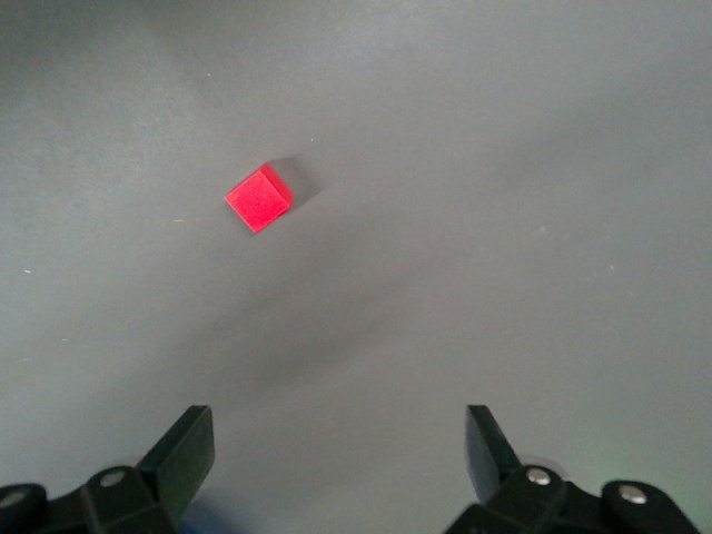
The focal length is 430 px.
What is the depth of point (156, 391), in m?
0.42
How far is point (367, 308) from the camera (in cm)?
40.8
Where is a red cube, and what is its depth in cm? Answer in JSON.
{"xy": [260, 197], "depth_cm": 32.8}
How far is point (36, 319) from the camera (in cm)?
38.4
